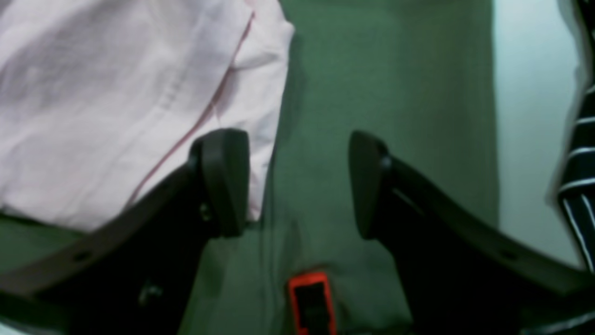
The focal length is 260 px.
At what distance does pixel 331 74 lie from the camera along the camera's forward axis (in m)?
0.189

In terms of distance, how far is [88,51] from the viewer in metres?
0.172

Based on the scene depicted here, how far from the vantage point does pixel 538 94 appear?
0.695 ft

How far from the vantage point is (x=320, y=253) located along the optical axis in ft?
0.609

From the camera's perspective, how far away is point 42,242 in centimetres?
17.1

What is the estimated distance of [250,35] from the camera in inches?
7.19

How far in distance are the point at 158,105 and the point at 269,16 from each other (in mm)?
101

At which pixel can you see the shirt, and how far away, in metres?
(116, 92), 0.173 metres

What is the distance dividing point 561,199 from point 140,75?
34.4 cm

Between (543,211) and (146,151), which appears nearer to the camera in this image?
(146,151)

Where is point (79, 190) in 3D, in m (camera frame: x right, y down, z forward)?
(-0.140, 0.015, 0.162)

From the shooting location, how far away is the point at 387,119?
0.635 ft

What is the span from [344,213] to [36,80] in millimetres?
231

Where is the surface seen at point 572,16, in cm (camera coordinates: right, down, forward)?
(24.2, -13.4, 21.9)

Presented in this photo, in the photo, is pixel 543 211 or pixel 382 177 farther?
pixel 543 211

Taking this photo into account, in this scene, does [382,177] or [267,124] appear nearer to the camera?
[382,177]

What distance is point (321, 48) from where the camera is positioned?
0.620ft
